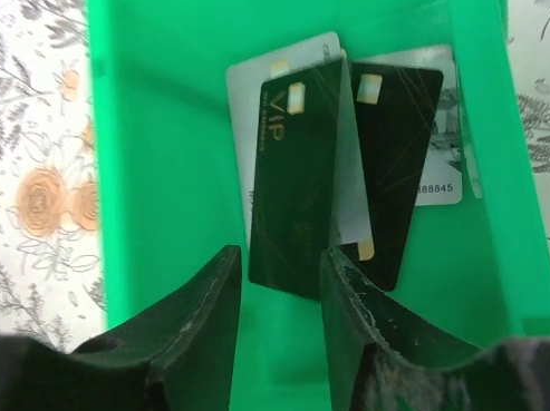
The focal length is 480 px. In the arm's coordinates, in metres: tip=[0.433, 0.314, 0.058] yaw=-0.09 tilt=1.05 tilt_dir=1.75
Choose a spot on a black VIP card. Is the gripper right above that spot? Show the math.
Black VIP card: pixel (296, 194)
Going straight down, the gripper lands at: (336, 256)
Offset right in the image ≈ -0.009 m
Offset up in the image ≈ 0.024 m
Image right, in the arm's axes = (cos(yaw), sin(yaw)) = (cos(-0.09), sin(-0.09)) = (0.996, -0.090)
Image up, in the arm's axes = (-sin(yaw), cos(yaw)) = (0.090, 0.996)
Move = offset right * image right + offset up * image up = -0.009 * (0.996, -0.090) + 0.024 * (0.090, 0.996) = (-0.007, 0.025) m
Target = tip + move = (0.433, 0.314) + (-0.007, 0.025) = (0.426, 0.339) m
Distance to move = sqrt((-0.007)^2 + 0.025^2) = 0.026 m
Lined up (within 0.02 m)? 0.026 >= 0.02, so no
